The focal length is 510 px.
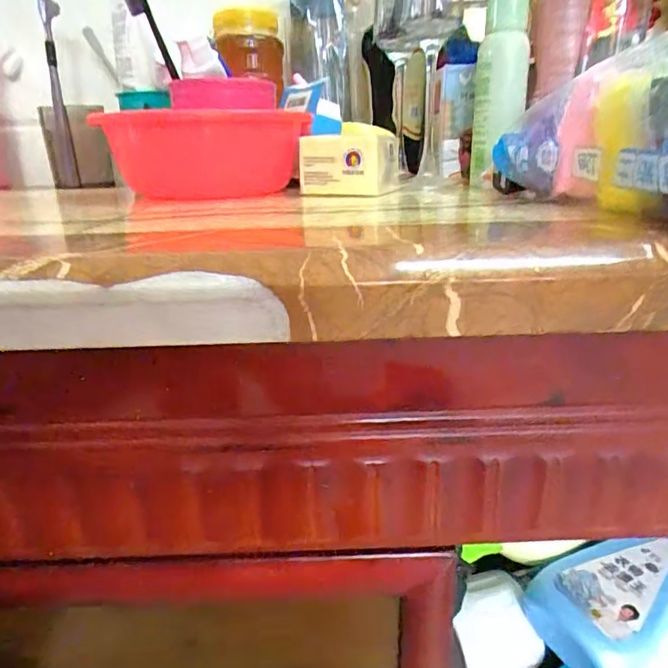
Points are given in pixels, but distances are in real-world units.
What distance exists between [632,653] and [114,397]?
1.134 ft

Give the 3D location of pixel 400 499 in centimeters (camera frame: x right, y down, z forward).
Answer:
(3.5, 8.5, 26.4)

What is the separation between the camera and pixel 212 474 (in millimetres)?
255

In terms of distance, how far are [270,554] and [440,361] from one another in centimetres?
14.4

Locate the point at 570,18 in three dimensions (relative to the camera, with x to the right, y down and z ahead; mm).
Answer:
(208, -277, 450)

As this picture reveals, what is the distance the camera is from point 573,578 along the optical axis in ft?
1.19

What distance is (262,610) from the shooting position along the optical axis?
0.30m

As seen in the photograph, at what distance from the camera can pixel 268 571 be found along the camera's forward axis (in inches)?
11.17

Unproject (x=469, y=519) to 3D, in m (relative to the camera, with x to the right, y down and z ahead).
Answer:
(0.071, 0.098, 0.269)

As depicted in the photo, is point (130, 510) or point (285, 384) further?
point (130, 510)

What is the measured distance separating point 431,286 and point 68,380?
0.16 m

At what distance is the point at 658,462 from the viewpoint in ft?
0.86

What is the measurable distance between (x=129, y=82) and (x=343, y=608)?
53.3cm

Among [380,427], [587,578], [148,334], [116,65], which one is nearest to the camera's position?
[148,334]

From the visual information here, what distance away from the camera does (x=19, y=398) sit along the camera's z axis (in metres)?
0.23

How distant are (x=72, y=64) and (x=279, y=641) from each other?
0.62 metres

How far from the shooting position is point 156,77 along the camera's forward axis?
492 millimetres

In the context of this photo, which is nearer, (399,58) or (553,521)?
(553,521)

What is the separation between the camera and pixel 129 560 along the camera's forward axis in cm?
27.5

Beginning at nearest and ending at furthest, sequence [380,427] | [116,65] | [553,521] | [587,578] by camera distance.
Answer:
[380,427], [553,521], [587,578], [116,65]

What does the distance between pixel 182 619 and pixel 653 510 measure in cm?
27.0

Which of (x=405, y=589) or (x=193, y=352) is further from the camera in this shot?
(x=405, y=589)

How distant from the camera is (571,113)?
12.70 inches
